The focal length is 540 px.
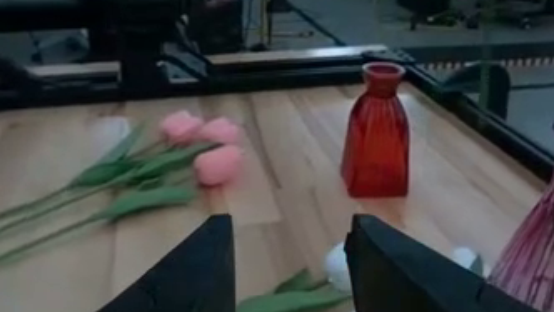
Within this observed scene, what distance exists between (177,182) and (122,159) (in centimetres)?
7.3

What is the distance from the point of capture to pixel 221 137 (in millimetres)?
565

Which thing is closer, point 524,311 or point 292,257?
point 524,311

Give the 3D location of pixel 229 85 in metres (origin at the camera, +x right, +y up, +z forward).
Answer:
(-0.064, 0.092, 0.711)

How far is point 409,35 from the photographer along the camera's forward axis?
3.750 metres

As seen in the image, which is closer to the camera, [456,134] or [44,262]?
[44,262]

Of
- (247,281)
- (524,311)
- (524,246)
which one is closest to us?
(524,311)

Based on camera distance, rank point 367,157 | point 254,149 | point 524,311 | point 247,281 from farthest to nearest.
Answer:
point 254,149 → point 367,157 → point 247,281 → point 524,311

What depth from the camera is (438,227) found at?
0.445 m

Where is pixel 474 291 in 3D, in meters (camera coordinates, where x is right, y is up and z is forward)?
(0.026, -0.018, 0.074)

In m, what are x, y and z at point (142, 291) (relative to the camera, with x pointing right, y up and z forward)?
(-0.018, -0.018, 0.071)

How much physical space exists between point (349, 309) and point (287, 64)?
0.480 metres

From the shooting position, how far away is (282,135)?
0.600 m

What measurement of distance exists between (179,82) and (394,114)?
12.88 inches

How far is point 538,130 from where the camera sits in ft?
8.323

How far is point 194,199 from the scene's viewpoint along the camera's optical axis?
18.73 inches

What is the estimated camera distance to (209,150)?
53.2 cm

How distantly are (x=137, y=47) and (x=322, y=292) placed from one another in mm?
439

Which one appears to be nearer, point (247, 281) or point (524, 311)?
point (524, 311)

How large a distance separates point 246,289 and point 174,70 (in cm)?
40.9

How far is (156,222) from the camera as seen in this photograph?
1.448 feet

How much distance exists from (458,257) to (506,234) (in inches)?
3.45

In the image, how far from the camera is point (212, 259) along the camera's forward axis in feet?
0.272
